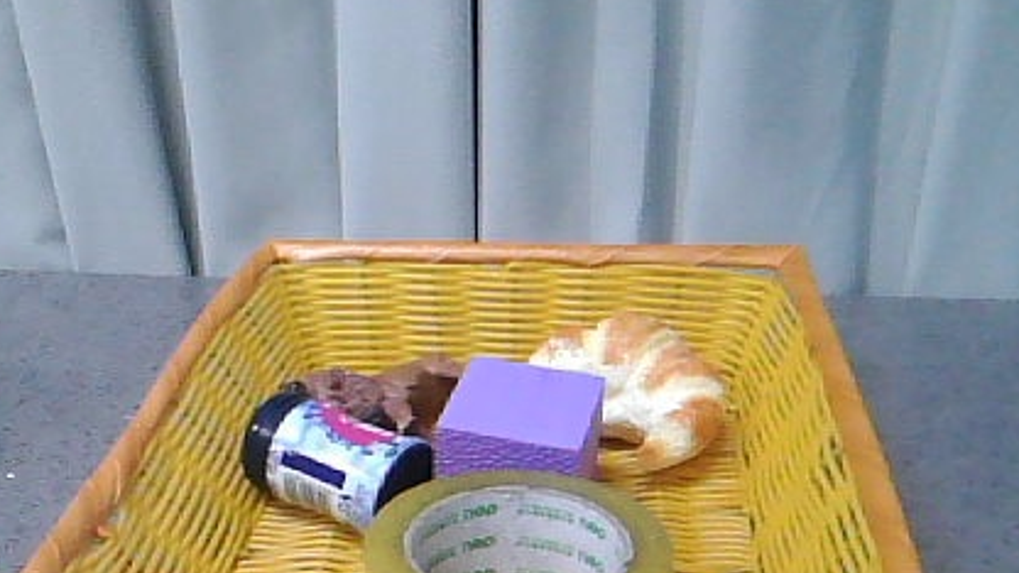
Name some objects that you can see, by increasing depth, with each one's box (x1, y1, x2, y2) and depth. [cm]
purple box: [434, 358, 605, 478]; 49.9 cm
croissant: [529, 311, 725, 470]; 54.9 cm

